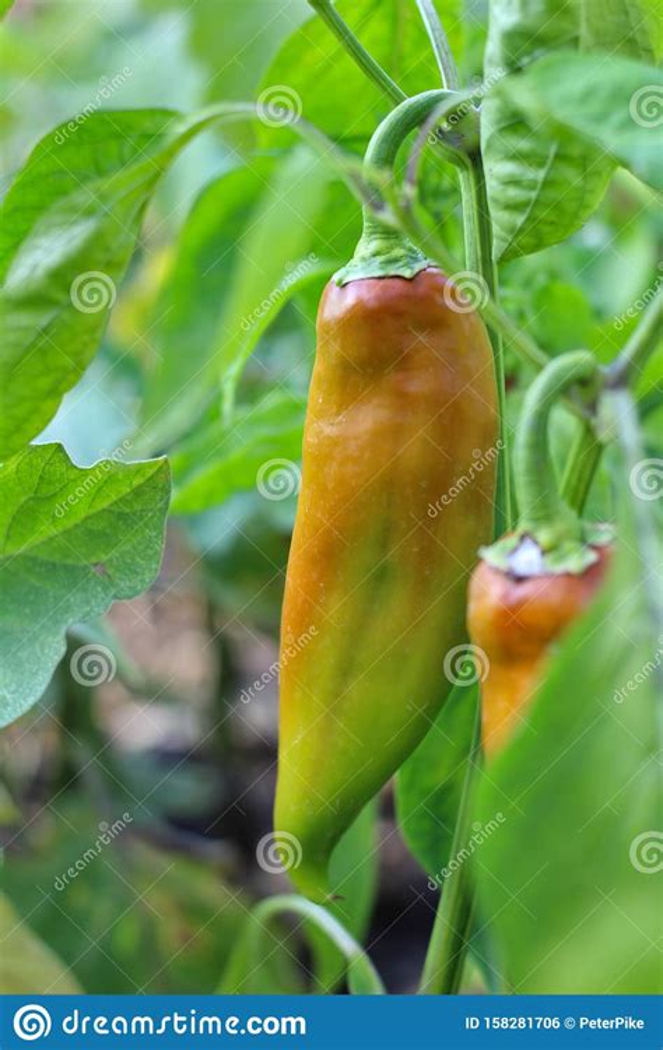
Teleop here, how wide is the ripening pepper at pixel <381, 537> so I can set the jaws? 1.4 inches
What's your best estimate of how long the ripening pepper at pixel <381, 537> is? 4.9 inches
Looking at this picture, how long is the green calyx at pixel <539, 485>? 1.5 inches
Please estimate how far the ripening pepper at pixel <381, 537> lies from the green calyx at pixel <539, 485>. 1.7 inches
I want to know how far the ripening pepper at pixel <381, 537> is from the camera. 15.3 inches
